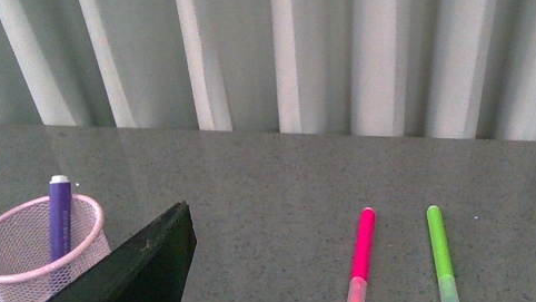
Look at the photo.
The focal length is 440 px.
Putting the green marker at pixel (443,262) and the purple pen at pixel (59,187) in a lunchbox without changing their sideways order in the image, on which side does the green marker at pixel (443,262) end up: right or left?
1: left 2: right

2: right

If the image were displayed upside down on a monitor, which of the green marker at pixel (443,262) or the purple pen at pixel (59,187) would a viewer see further down the screen?
1: the green marker 2: the purple pen

2: the purple pen

Would pulling the purple pen at pixel (59,187) toward the green marker at pixel (443,262) mean dragging it to the left in the image?
1: yes 2: no

2: no

